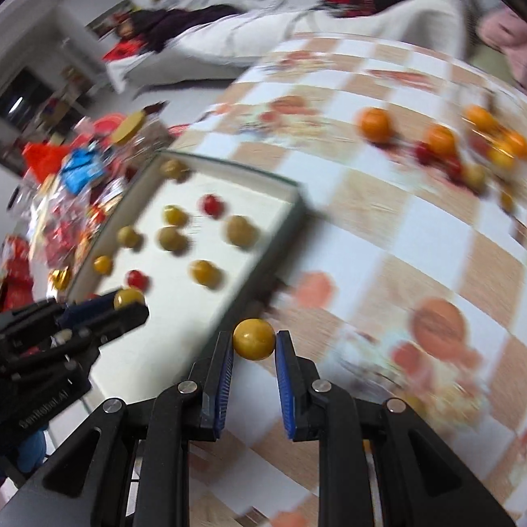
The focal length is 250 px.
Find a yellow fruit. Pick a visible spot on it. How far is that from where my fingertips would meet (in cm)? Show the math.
Where the fingertips would meet: pixel (254, 345), depth ≈ 12.9 cm
Yellow fruit: pixel (253, 339), depth ≈ 11.4 cm
Forward = object depth - fingertip depth = 11.4 - 12.9 = -1.5 cm
Right of the fingertips ≈ -0.1 cm
Down from the fingertips ≈ -0.7 cm
Straight-line distance = sqrt(forward^2 + right^2 + down^2) = sqrt((-1.5)^2 + (-0.1)^2 + (-0.7)^2) = 1.7 cm
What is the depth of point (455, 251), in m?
0.149
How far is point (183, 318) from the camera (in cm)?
21.7
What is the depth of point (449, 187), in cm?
16.3
